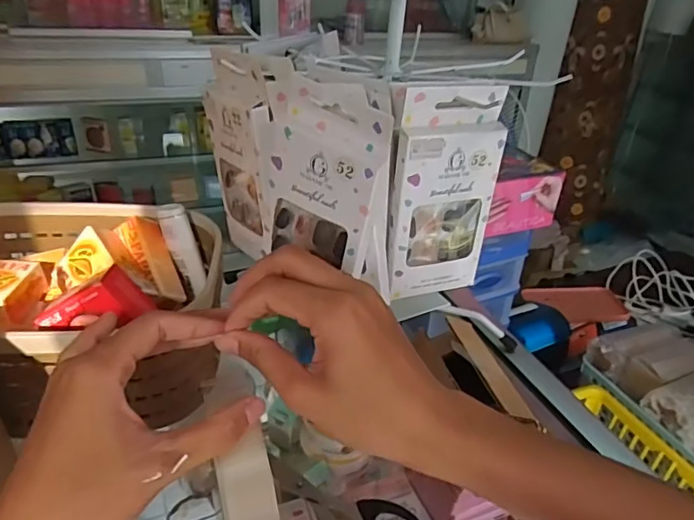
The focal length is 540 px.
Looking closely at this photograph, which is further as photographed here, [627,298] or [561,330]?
[627,298]

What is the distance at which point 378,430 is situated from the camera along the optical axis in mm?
253

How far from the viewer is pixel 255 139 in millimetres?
337

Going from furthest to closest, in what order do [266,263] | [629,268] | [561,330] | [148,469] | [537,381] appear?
[629,268] > [561,330] > [537,381] > [266,263] > [148,469]

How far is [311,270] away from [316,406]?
6.7 centimetres

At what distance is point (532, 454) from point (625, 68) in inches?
100.03

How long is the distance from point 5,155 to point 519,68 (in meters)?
1.66

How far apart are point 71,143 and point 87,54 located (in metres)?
0.26

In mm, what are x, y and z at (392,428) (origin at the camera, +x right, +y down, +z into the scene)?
(22, 81, 253)

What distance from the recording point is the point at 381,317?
0.866ft

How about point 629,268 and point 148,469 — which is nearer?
point 148,469

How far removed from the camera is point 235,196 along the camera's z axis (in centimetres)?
39.8

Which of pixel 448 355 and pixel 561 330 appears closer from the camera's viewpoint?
pixel 448 355

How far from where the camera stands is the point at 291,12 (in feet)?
5.88

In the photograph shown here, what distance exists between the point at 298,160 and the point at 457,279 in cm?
14.9

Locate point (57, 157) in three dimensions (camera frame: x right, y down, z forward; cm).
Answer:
(-83.6, -29.3, 162.3)

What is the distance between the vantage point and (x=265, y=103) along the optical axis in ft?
1.09

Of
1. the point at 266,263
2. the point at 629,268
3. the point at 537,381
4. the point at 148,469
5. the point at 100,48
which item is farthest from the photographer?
the point at 100,48

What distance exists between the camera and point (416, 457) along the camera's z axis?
25.3 centimetres

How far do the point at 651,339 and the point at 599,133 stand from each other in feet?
6.30

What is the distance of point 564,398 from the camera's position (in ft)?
1.38

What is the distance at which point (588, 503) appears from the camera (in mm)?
241

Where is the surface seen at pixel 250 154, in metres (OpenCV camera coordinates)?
(-0.060, -0.065, 0.347)
